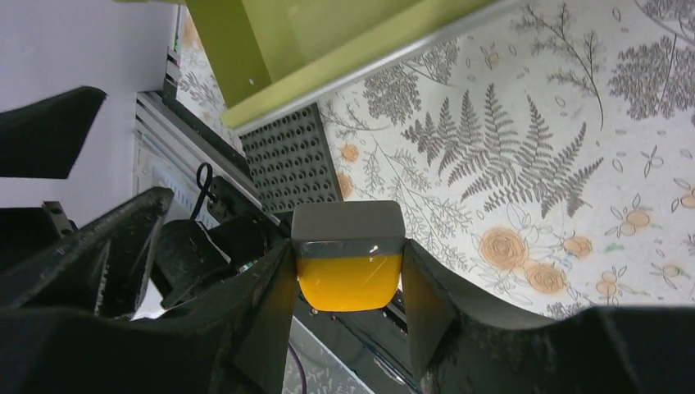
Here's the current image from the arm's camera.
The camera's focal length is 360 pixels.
For this image, determine the depth of the point at (x=346, y=275). A rough figure will do. Use a full sentence. The estimated depth of the point at (x=346, y=275) from the camera is 14 centimeters.
I want to know how far the point at (x=336, y=348) is from the camera. A rough figure will do. Use a full sentence. From the lens, the point at (x=336, y=348) is about 48 centimeters away.
Depth to the point at (x=333, y=377), please. A rough figure will do. Use a full sentence. Relative to the camera, the point at (x=333, y=377) sits at a depth of 50 centimeters.
